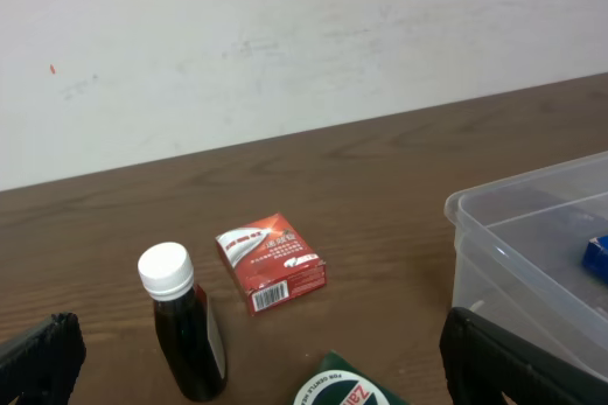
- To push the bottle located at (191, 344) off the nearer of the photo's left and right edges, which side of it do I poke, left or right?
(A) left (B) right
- B
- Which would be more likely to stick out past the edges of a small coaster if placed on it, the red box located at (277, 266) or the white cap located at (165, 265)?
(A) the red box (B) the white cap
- A
